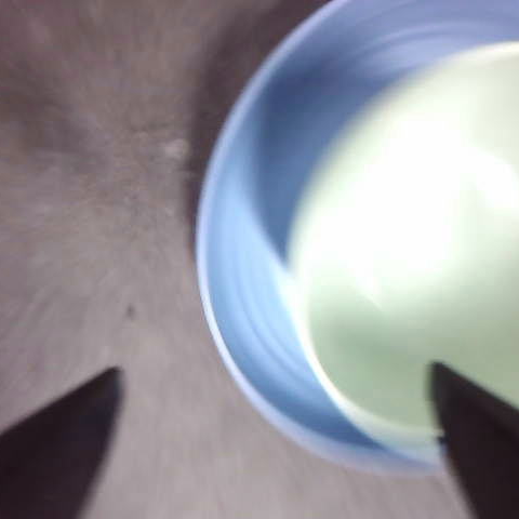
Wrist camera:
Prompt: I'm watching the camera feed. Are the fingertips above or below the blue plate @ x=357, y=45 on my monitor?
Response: below

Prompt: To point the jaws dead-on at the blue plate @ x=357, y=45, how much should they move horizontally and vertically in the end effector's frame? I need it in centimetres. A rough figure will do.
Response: 3 centimetres to the right / 8 centimetres up

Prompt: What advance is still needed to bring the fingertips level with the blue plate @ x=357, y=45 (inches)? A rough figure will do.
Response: 4 inches

